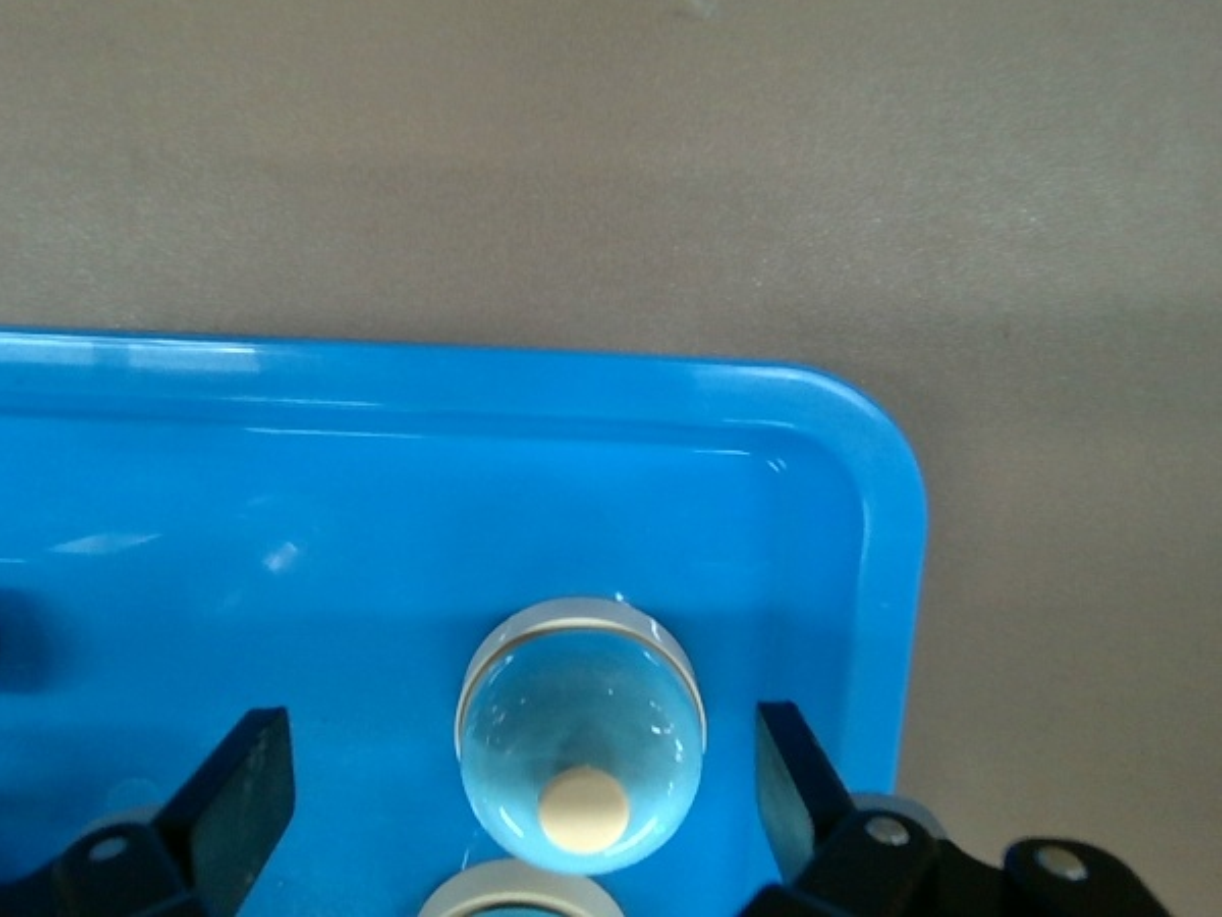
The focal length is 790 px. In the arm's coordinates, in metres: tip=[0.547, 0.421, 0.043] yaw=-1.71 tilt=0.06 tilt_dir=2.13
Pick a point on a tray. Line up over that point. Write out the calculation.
Tray: pixel (206, 530)
Spot straight below the gripper: (529, 684)
Offset right in the image ~ -0.085 m
Offset up in the image ~ 0.029 m
Image right, in the arm's axes = (cos(yaw), sin(yaw)) = (cos(-1.71), sin(-1.71)) = (-0.139, -0.990)
Image up, in the arm's axes = (-sin(yaw), cos(yaw)) = (0.990, -0.139)
Move = offset right * image right + offset up * image up = -0.085 * (-0.139, -0.990) + 0.029 * (0.990, -0.139) = (0.041, 0.080) m
Target = tip + move = (0.547, 0.421) + (0.041, 0.080) = (0.588, 0.501) m
Length of the move = sqrt(0.041**2 + 0.080**2) = 0.090 m
Already lined up (within 0.02 m)? 0.090 >= 0.02, so no
